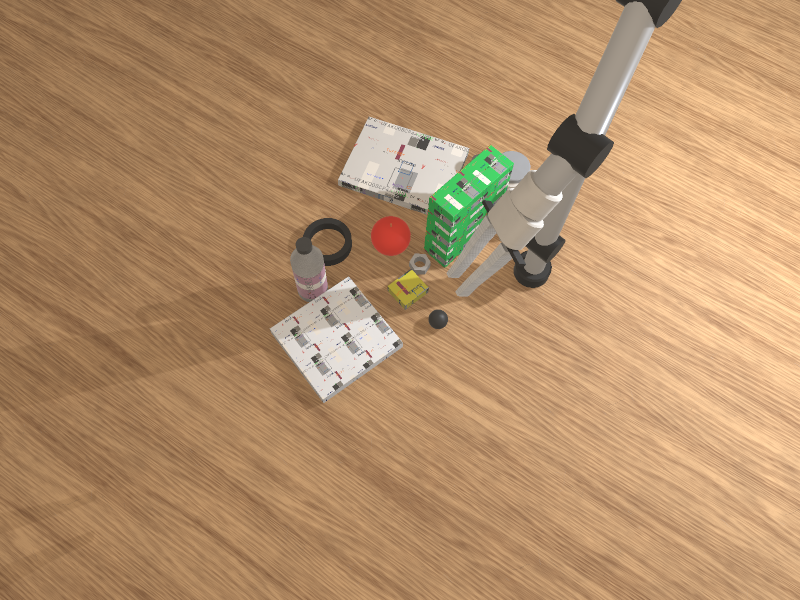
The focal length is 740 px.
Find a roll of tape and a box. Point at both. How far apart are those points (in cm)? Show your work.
Roll of tape: pixel (334, 226), depth ≈ 156.5 cm
Box: pixel (408, 289), depth ≈ 149.7 cm
Offset in the image plane ≈ 20.7 cm
Depth offset = 156.5 - 149.7 = 6.8 cm
Distance = √(offset in the image plane² + depth offset²) = √(20.7² + 6.8²) = 21.8 cm
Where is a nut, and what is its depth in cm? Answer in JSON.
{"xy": [422, 259], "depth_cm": 154.1}
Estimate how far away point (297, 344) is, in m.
1.44
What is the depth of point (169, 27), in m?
1.81
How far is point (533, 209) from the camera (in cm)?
98.7
